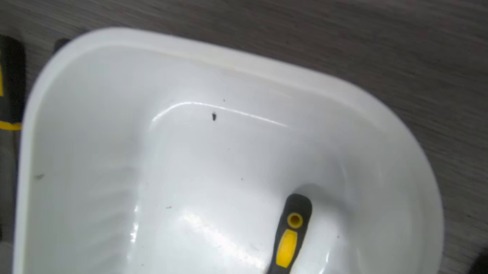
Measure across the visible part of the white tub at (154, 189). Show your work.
Actual size ≈ 16.4 cm
Opposite edges: (18, 199), (442, 221)
Apparent size = √((442 − 18)² + (221 − 199)²) = 425 px
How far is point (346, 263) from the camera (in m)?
0.138
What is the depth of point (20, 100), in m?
0.181
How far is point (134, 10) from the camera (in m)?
0.153
